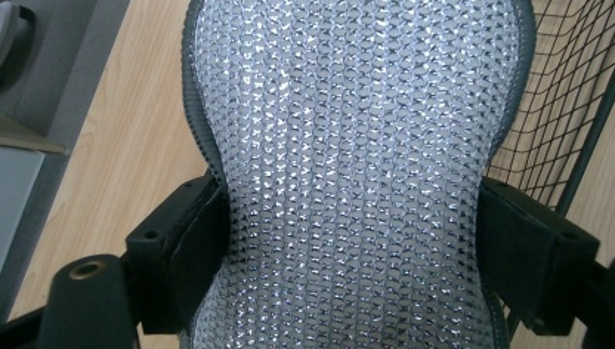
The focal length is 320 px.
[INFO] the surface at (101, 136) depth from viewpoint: 13.7 in
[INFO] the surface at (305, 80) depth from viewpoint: 3.2 in
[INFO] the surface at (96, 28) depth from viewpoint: 48.2 in
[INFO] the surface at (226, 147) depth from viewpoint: 3.4 in
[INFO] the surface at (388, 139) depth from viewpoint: 3.3 in
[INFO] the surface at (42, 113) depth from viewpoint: 50.8 in
